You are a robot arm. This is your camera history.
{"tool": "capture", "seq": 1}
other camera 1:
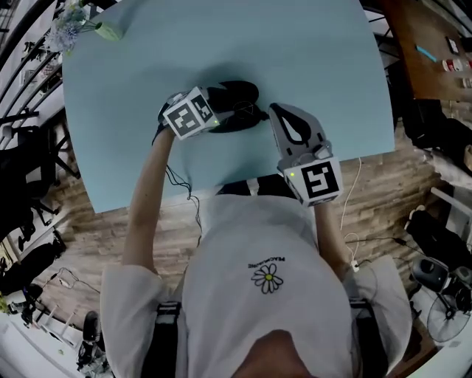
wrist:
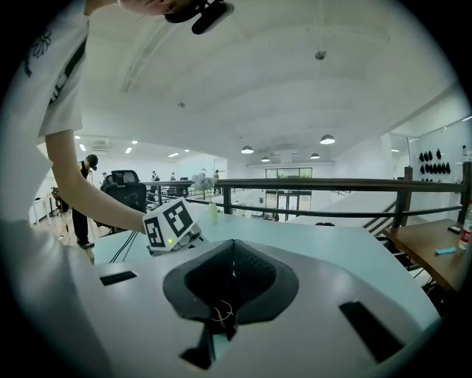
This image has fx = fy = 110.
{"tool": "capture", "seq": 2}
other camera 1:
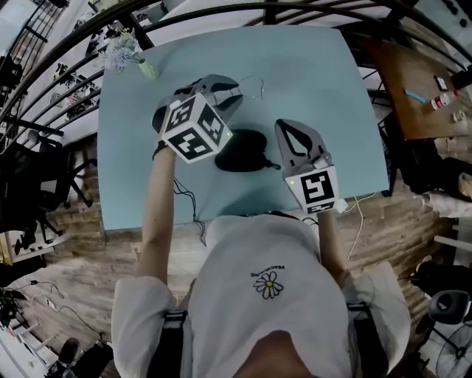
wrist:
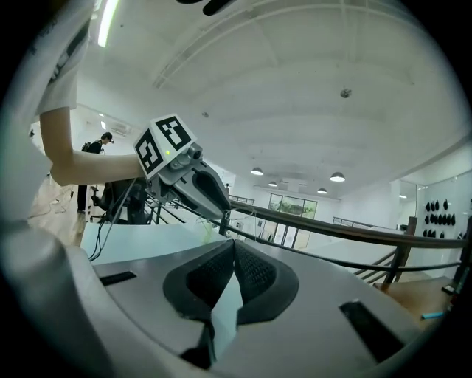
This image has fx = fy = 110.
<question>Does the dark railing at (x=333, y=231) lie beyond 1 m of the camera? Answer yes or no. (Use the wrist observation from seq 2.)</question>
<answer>no</answer>
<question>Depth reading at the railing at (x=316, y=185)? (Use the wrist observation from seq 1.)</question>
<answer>Close to 0.61 m.</answer>
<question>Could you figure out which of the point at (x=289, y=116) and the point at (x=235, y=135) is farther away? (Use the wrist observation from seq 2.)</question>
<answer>Probably the point at (x=235, y=135).</answer>
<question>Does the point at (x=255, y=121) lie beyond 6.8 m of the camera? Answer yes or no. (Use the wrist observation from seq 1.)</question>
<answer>no</answer>
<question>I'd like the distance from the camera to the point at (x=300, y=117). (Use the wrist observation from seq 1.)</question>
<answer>Roughly 3.47 m.</answer>
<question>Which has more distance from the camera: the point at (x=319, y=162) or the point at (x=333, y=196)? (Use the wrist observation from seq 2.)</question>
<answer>The farther one is the point at (x=333, y=196).</answer>
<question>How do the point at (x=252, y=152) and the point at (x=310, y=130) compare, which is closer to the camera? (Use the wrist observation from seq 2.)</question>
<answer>The point at (x=310, y=130) is nearer the lens.</answer>
